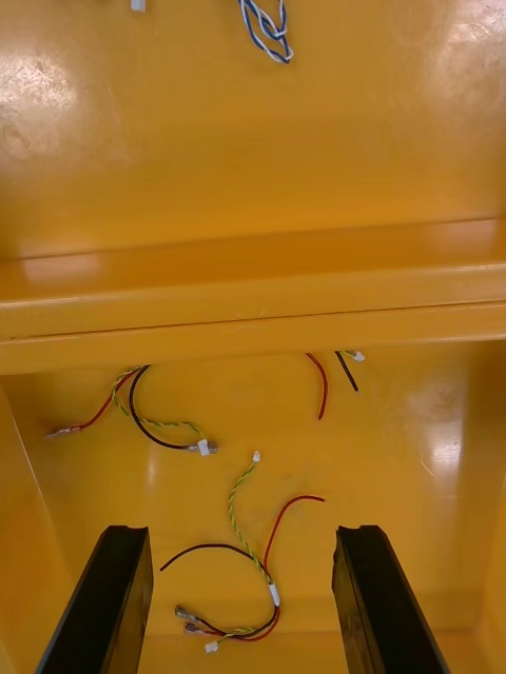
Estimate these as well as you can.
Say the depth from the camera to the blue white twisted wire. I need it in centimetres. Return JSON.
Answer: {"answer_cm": 17.1}
